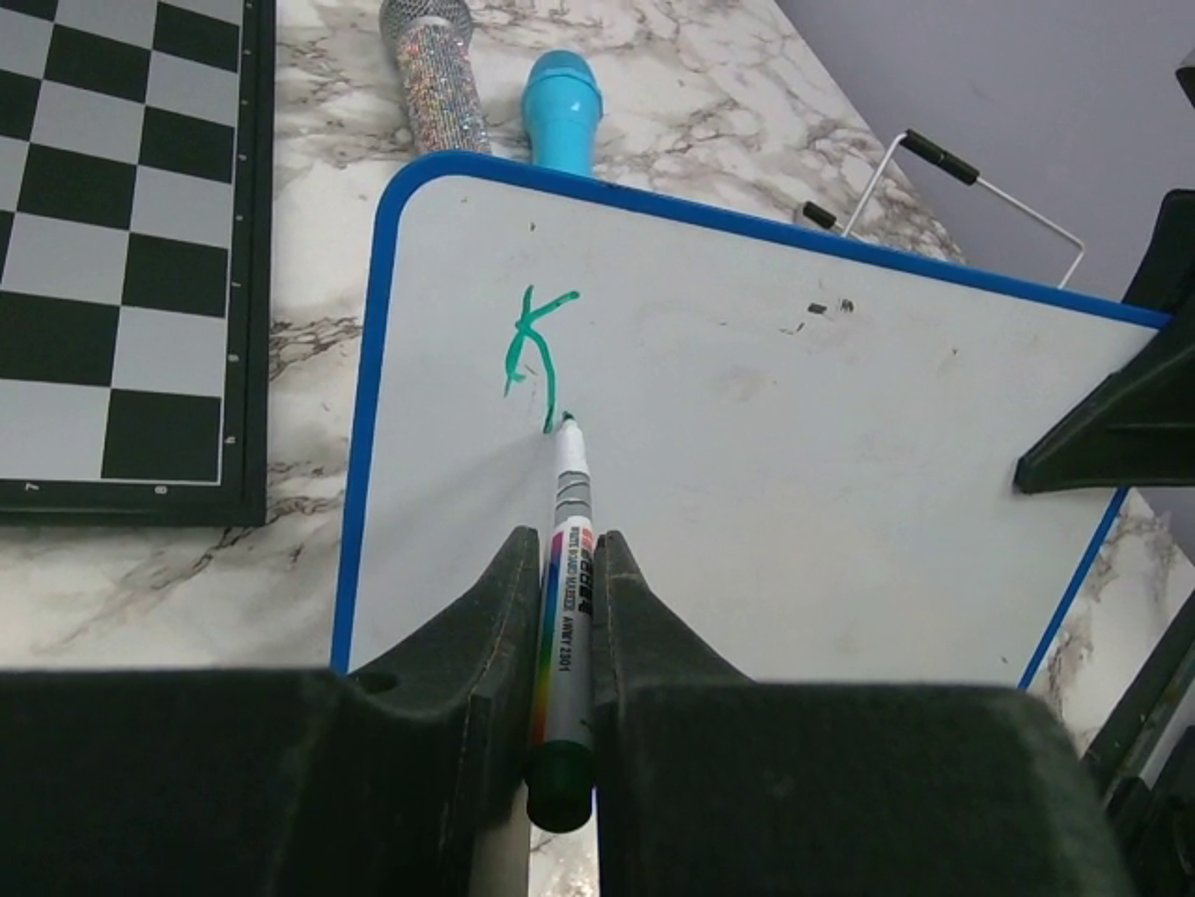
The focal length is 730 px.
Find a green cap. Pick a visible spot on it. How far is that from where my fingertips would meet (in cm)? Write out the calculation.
Where the fingertips would meet: pixel (571, 549), depth ≈ 14.9 cm
Green cap: pixel (557, 776), depth ≈ 8.9 cm
Forward = object depth − fingertip depth = 8.9 − 14.9 = -6.0 cm
Right of the fingertips ≈ 0.1 cm
Down from the fingertips ≈ 2.0 cm
Distance = √(forward² + right² + down²) = √((-6.0)² + 0.1² + 2.0²) = 6.3 cm
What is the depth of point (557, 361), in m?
0.21
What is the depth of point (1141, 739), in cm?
47.2
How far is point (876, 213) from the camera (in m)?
0.62
